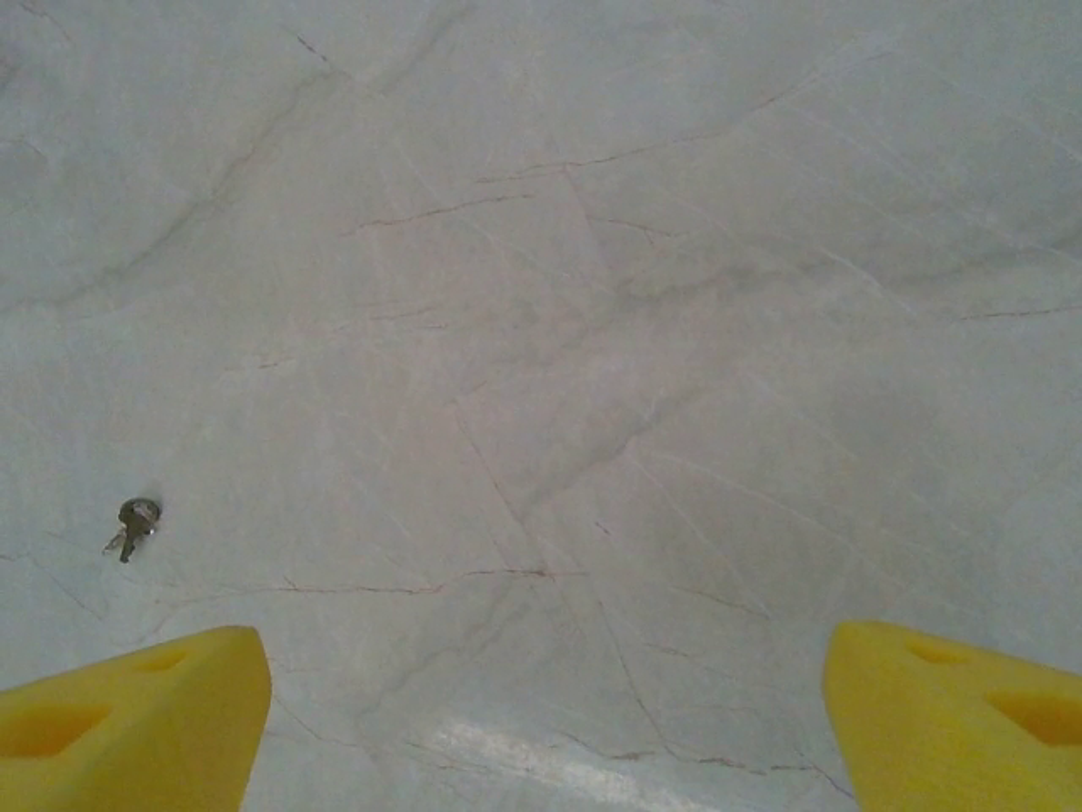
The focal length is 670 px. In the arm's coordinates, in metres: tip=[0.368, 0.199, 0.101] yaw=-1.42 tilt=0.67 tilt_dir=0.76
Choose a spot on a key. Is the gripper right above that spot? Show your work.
Key: at (136, 521)
Spot straight below the gripper: (683, 563)
Offset right in the picture ≈ -0.216 m
Offset up in the picture ≈ 0.005 m
Picture right, in the arm's axes = (cos(yaw), sin(yaw)) = (cos(-1.42), sin(-1.42)) = (0.150, -0.989)
Picture up, in the arm's axes = (-sin(yaw), cos(yaw)) = (0.989, 0.150)
Move = offset right * picture right + offset up * picture up = -0.216 * (0.150, -0.989) + 0.005 * (0.989, 0.150) = (-0.027, 0.214) m
Target = tip + move = (0.368, 0.199) + (-0.027, 0.214) = (0.341, 0.413) m
Length of the move = sqrt((-0.027)^2 + 0.214^2) = 0.216 m
Lined up (within 0.02 m)? 0.216 >= 0.02, so no
